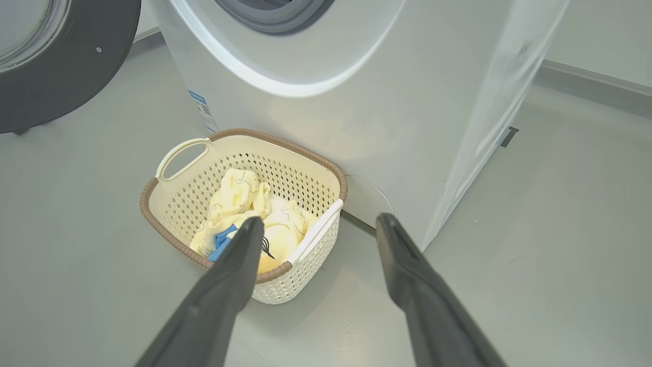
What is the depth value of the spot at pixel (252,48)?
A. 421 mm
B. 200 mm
A.
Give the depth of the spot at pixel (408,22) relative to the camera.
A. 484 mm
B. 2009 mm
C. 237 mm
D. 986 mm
C.
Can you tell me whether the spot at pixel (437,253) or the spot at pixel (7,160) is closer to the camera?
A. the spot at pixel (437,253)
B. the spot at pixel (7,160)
A.
